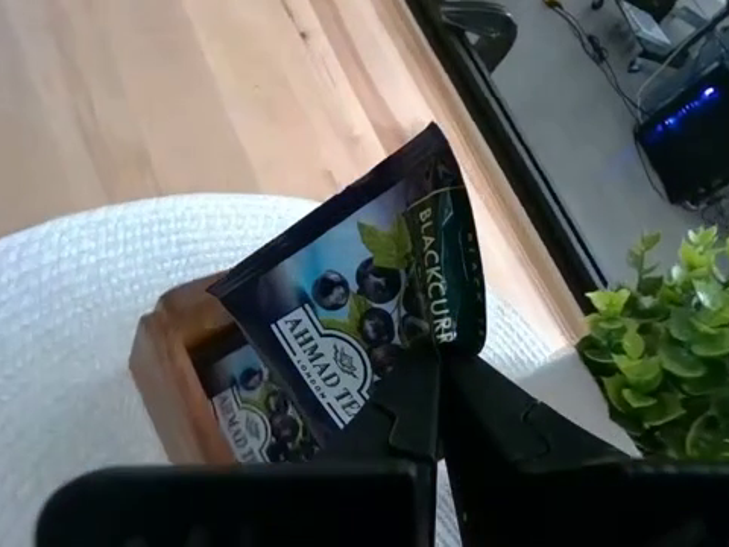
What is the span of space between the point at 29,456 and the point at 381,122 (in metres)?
0.24

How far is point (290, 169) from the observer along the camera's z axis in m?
0.27

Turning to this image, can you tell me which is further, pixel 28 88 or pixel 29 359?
pixel 28 88

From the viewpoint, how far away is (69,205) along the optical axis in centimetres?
20.6

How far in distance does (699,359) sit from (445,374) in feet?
0.40

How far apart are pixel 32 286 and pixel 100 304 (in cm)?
2.3

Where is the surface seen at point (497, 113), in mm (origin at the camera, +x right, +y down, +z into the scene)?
(96, -115, 349)

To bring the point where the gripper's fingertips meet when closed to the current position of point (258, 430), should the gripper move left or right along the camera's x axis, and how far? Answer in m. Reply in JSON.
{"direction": "left", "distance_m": 0.049}

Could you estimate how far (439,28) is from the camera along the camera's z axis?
14.73 inches

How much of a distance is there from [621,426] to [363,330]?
0.441 ft

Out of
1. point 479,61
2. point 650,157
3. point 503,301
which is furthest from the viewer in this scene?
point 650,157

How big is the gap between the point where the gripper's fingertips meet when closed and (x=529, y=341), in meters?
0.20

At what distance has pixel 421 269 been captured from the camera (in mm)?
104

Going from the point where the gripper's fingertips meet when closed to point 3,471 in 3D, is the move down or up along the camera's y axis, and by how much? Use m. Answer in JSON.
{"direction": "down", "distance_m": 0.043}

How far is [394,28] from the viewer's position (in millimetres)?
365

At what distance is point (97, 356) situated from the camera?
186mm

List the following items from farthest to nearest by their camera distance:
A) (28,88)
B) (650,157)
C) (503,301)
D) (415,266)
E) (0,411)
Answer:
(650,157) > (503,301) > (28,88) > (0,411) > (415,266)

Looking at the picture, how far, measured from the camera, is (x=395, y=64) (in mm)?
347

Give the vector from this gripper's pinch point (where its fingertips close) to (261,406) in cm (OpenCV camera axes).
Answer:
(-4.8, 2.0, 3.9)

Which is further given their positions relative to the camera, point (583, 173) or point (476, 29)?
point (583, 173)

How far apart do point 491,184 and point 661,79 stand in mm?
2980

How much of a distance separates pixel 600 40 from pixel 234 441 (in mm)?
3341

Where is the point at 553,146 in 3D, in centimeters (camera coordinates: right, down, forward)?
(82.2, -55.0, 208.5)

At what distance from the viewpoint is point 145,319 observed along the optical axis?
15.1 cm

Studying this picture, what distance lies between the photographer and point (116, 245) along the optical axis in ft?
0.68

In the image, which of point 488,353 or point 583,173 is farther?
point 583,173

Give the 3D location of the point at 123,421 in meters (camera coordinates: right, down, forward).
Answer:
(-0.085, 0.053, 0.181)
